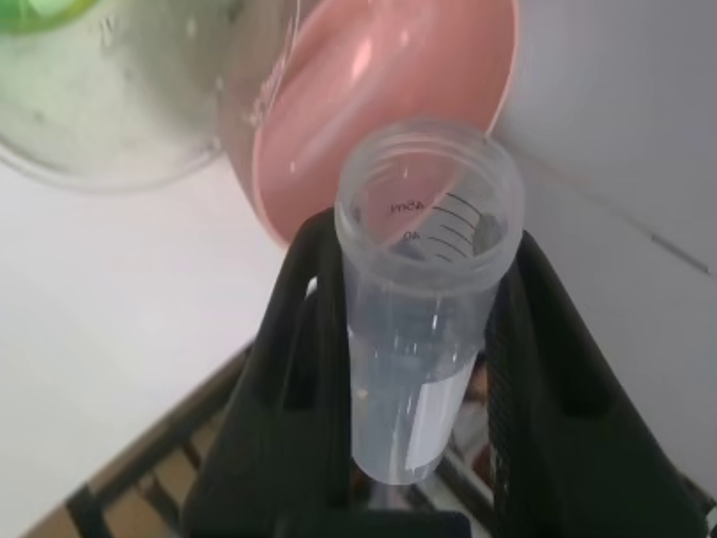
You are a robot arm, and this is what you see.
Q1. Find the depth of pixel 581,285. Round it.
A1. 48 centimetres

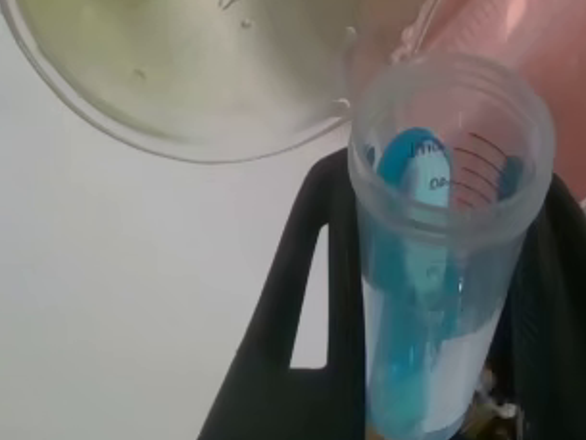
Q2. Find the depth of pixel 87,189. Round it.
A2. 24 centimetres

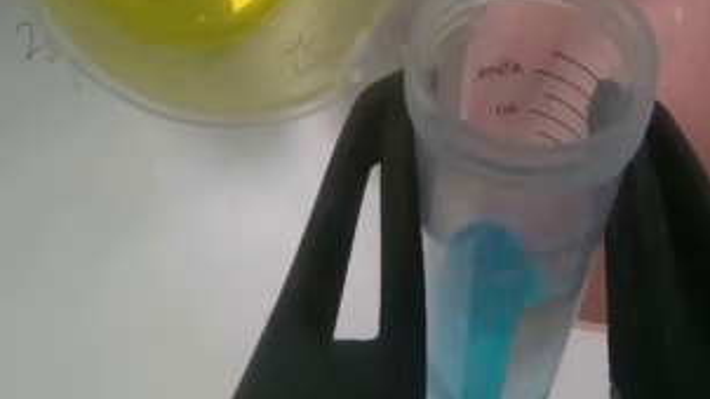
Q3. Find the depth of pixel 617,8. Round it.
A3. 11 centimetres

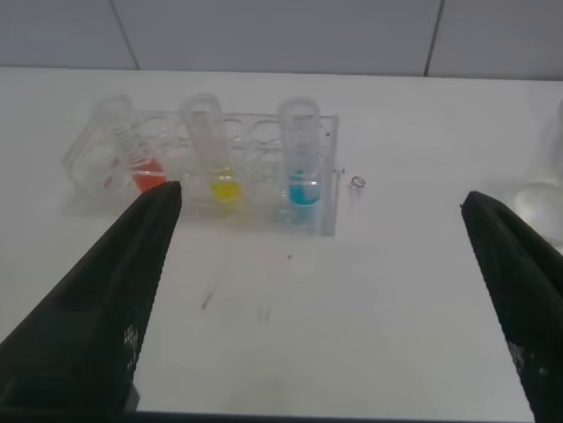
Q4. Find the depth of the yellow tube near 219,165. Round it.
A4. 33 centimetres

